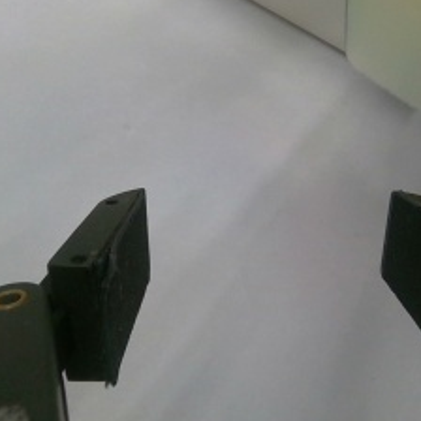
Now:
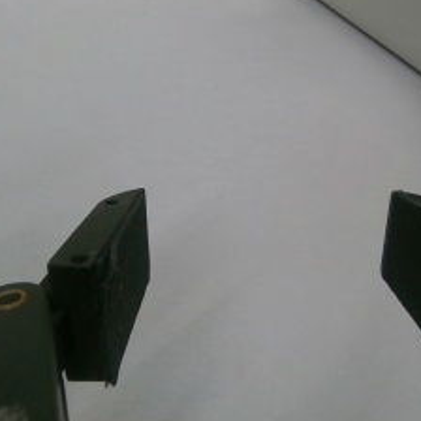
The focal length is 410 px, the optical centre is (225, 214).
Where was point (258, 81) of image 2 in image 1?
[172, 108]
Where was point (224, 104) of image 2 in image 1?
[136, 145]
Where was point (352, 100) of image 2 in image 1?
[279, 107]
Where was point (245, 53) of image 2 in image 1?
[154, 75]
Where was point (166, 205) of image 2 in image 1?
hidden
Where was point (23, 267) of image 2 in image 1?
out of view
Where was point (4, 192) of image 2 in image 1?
out of view
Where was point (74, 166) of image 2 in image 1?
out of view
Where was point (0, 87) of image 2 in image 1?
out of view
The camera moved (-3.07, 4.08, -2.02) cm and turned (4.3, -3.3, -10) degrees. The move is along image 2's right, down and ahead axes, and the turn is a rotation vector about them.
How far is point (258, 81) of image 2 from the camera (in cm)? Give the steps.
Same point in image 1: (172, 108)
Lens distortion: small
With the camera's turn undone = (172, 108) rotated by (-4.3, 3.3, 10) degrees = (213, 135)
Disparity in y = 135 - 81 = 54 px
Pixels from centre = 135 - 214 = -79 px
Depth = (focal length * move down - pixels from centre * move ahead) / disparity = (410 * 4.08 - (-79) * (-2.02)) / 54 = (1672.8 - 159.58) / 54 = 1513.22 / 54 = 28.0 cm
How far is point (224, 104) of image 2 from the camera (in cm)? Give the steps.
Same point in image 1: (136, 145)
Lens distortion: small
With the camera's turn undone = (136, 145) rotated by (-4.3, 3.3, 10) degrees = (172, 165)
Disparity in y = 165 - 104 = 61 px
Pixels from centre = 165 - 214 = -49 px
Depth = (focal length * move down - pixels from centre * move ahead) / disparity = (410 * 4.08 - (-49) * (-2.02)) / 61 = (1672.8 - 98.98) / 61 = 1573.82 / 61 = 25.8 cm
